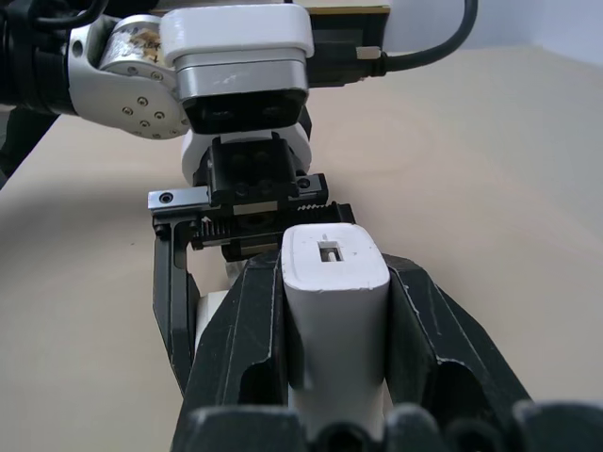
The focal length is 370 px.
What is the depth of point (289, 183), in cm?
15.4
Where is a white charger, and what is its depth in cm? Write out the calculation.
Location: (335, 273)
Endpoints: (299, 333), (384, 329)
Size in pixels = √((384 - 299)² + (333 - 329)²) = 85 px
Actual size ≈ 1.7 cm
Depth = focal length · actual size / size in pixels = 370 · 1.7 / 85 = 7.4 cm
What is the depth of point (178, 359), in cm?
12.4
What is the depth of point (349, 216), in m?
0.17
